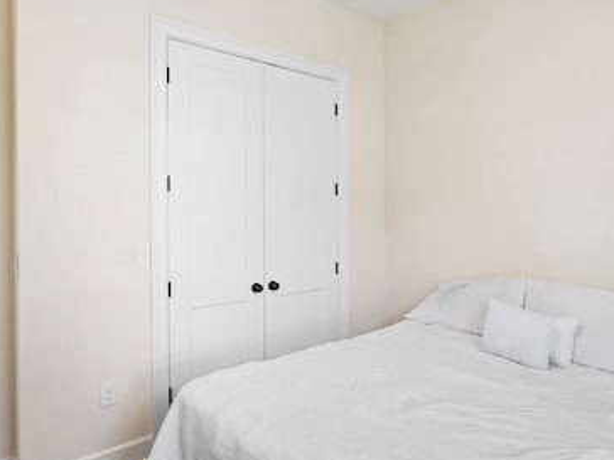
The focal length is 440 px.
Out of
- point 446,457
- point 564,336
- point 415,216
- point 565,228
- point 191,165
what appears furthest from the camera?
point 415,216

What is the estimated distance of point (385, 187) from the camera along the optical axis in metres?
3.45

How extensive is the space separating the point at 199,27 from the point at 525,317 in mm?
2346

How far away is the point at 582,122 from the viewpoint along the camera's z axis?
2.12 m

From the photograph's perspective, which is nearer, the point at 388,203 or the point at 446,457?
the point at 446,457

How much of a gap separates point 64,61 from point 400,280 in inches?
94.6

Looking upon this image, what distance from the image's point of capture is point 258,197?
2879 millimetres

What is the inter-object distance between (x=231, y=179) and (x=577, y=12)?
2.18 m

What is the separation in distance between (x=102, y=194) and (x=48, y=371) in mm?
841

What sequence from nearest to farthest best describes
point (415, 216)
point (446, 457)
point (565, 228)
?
point (446, 457), point (565, 228), point (415, 216)

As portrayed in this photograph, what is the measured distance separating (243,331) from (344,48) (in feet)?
6.80

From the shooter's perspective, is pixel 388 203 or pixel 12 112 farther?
pixel 388 203

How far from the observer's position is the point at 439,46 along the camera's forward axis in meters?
2.93

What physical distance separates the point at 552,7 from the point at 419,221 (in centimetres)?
161

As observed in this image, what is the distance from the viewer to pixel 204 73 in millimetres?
2665

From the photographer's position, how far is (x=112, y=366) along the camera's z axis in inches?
97.5

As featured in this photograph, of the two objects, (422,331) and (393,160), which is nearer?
(422,331)

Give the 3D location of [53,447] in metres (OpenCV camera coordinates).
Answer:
(-1.12, 0.99, 2.37)

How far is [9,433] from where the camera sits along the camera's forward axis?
98.6 inches

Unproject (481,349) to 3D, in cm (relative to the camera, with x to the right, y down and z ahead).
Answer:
(88, 60, 211)

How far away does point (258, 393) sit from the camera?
173cm

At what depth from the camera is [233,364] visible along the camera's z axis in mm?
2842

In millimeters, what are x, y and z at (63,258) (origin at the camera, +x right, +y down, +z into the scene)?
(-1083, 124, 2342)
